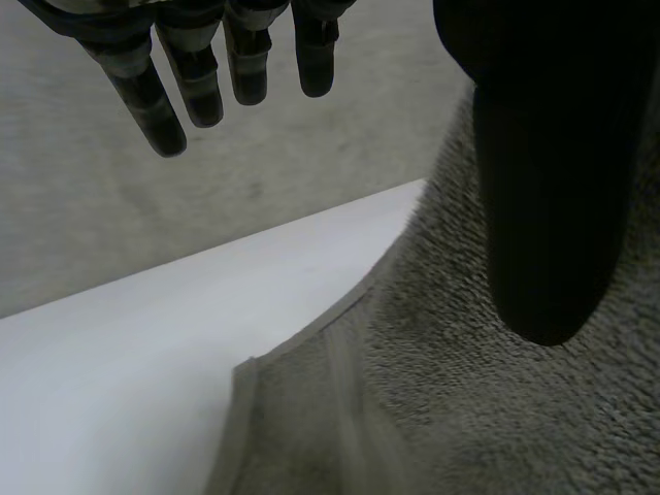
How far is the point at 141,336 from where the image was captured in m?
0.383

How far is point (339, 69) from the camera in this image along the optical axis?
750mm

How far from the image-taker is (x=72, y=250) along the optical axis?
0.530m

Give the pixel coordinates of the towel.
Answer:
(495, 414)

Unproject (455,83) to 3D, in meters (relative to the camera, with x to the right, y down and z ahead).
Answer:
(0.296, -0.400, 0.958)

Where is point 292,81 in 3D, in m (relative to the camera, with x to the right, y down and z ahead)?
(-0.066, -0.291, 0.693)

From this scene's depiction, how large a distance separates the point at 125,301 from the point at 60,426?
0.214 m

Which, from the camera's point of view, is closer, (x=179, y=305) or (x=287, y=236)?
(x=179, y=305)

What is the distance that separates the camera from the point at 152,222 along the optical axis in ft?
1.925

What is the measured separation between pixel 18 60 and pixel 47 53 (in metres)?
0.033

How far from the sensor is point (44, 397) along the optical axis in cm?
31.4

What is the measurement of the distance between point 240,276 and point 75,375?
19.9cm

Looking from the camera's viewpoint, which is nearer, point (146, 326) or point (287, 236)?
point (146, 326)

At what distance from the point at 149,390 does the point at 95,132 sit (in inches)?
14.95

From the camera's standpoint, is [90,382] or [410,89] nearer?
[90,382]

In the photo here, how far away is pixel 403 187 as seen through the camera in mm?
864

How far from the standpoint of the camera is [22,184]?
0.489 metres

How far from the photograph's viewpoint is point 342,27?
0.739m
